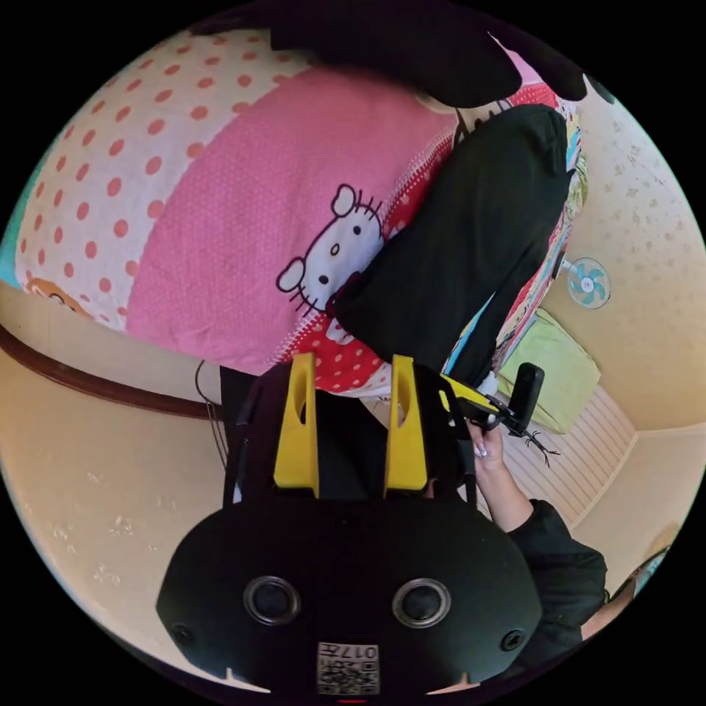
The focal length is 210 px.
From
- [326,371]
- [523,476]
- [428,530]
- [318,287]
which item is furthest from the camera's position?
[523,476]

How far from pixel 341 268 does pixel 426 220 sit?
0.288ft

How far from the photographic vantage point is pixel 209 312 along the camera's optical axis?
0.112 meters

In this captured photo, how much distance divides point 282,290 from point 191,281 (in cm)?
5.9

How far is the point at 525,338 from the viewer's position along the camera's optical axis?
192.9 centimetres

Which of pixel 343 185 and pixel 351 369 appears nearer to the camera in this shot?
pixel 343 185

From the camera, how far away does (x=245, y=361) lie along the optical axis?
15.7 cm

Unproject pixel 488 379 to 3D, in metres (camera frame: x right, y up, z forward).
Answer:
(0.677, -0.091, 0.916)

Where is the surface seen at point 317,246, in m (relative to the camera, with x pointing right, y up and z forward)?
(-0.024, 0.074, 0.121)

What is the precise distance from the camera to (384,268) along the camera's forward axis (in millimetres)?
151

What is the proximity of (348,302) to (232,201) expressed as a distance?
0.106 meters

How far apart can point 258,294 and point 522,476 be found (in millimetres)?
3219

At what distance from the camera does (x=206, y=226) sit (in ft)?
0.256

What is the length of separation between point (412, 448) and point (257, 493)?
0.058 metres

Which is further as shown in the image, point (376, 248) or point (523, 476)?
point (523, 476)

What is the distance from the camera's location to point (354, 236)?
0.132m

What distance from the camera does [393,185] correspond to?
0.123 meters

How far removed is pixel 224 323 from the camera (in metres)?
0.122

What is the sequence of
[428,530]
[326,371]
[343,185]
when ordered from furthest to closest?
[326,371], [343,185], [428,530]

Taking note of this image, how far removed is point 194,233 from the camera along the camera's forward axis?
7.7 cm

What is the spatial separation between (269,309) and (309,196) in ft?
0.255

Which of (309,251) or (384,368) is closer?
(309,251)

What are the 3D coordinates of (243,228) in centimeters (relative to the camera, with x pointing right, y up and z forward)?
(-6.2, 7.4, 9.1)
